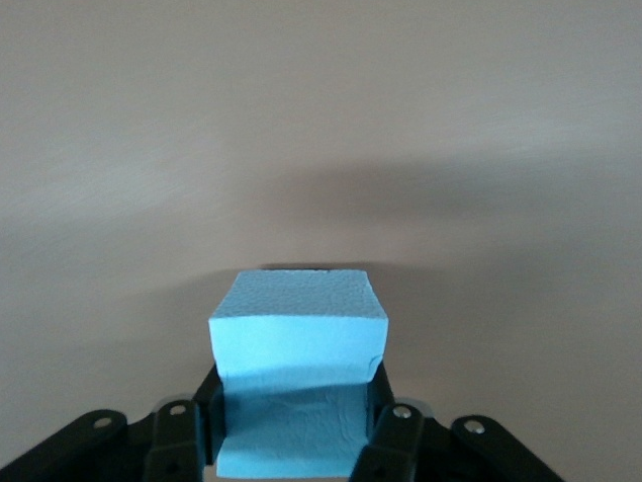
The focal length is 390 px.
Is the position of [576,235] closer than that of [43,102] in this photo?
No

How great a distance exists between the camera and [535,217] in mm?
200

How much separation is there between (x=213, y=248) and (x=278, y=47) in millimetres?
101

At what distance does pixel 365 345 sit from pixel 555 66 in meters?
0.169

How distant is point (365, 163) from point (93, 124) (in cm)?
13.1

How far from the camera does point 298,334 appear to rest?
0.435 ft

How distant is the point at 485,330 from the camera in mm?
206

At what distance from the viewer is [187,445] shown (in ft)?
0.303

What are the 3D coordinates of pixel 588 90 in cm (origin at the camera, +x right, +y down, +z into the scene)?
(13.4, -7.5, 19.4)

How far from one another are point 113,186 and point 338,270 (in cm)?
11.5

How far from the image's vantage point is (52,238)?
19.0 cm

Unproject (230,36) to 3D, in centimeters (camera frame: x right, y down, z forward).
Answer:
(-4.3, -9.5, 18.3)

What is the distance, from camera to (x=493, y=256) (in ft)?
0.662

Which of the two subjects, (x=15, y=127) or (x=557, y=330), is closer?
(x=15, y=127)

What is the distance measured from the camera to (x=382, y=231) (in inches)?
7.77

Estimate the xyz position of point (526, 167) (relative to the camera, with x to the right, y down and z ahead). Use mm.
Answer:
(104, -37, 197)

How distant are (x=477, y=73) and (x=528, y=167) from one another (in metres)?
0.053

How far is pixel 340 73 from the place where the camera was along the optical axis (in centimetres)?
18.7

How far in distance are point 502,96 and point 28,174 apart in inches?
9.15

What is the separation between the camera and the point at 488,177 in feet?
0.646
